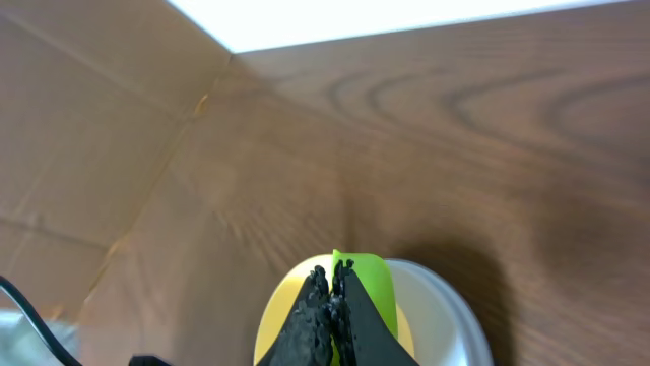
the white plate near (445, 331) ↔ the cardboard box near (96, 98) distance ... 83.5 cm.
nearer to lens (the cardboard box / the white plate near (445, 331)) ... The white plate.
